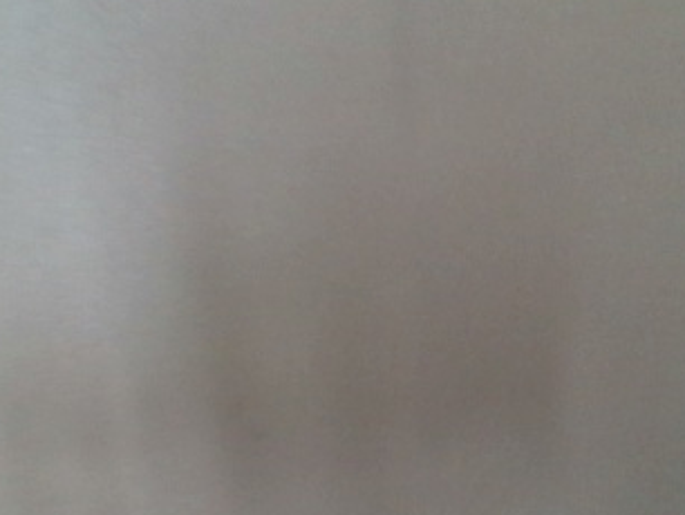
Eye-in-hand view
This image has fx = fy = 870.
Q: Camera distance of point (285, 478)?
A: 24.2 centimetres.
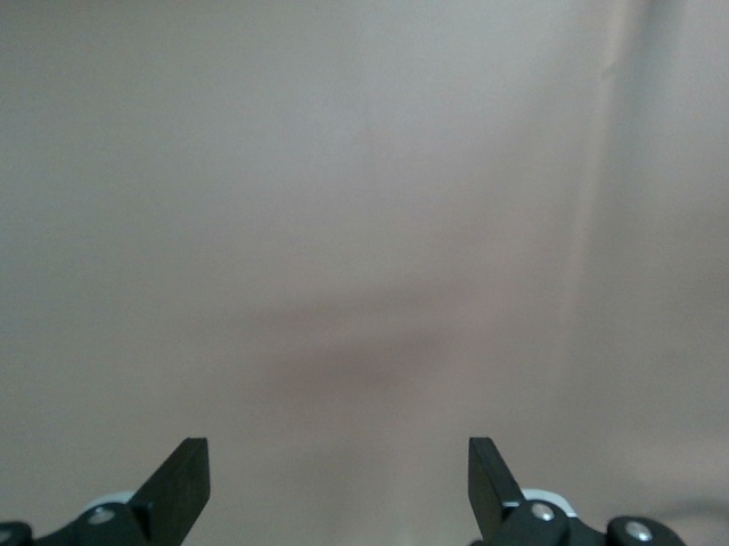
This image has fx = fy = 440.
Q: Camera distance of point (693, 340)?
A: 62.4 centimetres.
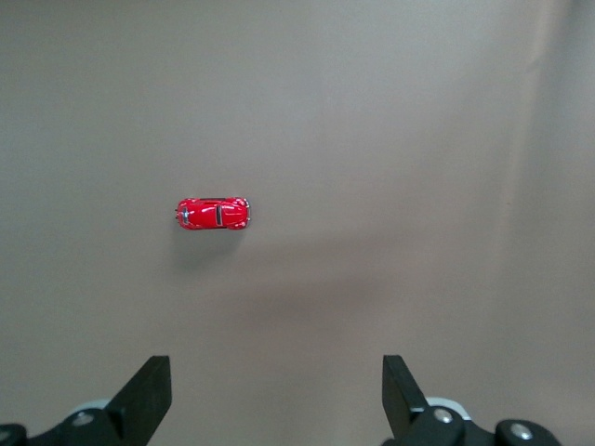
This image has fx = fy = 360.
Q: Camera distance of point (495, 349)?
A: 58.9 centimetres.
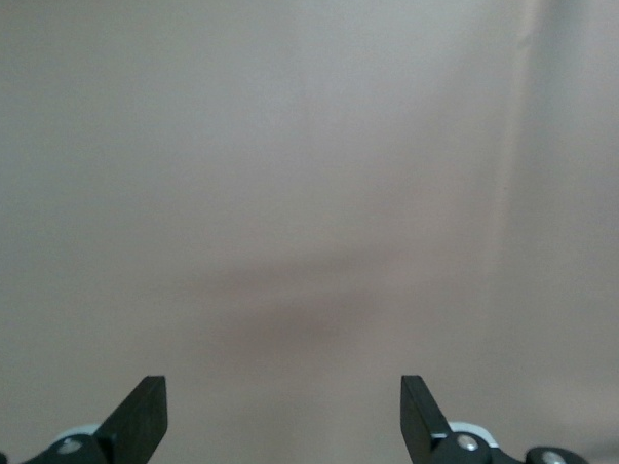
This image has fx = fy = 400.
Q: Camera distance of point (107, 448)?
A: 11.2 centimetres.
